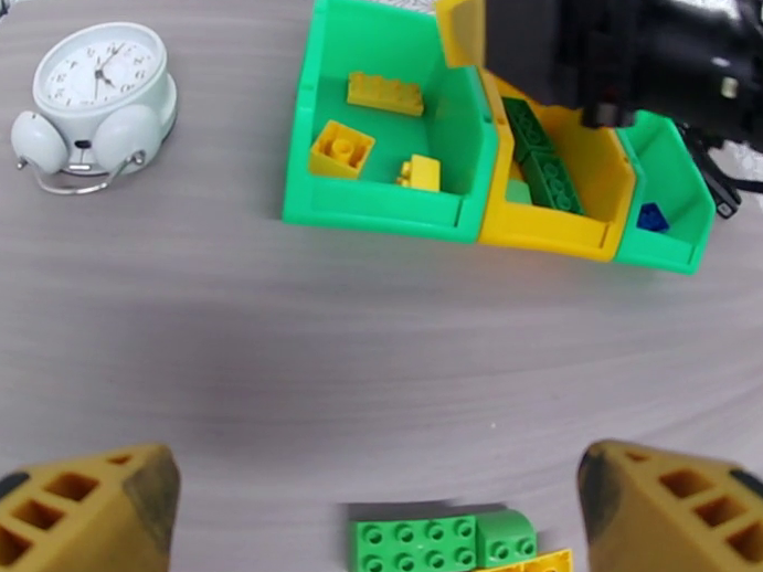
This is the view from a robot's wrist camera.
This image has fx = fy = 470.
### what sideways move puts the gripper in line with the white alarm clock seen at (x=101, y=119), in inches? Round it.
Left by 7 in.

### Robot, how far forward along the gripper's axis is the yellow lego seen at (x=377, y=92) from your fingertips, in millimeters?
320 mm.

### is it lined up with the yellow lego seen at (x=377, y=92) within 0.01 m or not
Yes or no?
No.

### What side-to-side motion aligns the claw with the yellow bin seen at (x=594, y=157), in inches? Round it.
Right by 7 in.

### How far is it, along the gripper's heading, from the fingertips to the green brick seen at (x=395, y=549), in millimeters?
44 mm.

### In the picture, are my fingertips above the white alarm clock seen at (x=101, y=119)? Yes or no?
No.

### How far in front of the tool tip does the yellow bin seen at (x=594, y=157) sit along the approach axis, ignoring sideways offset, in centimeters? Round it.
27 cm.

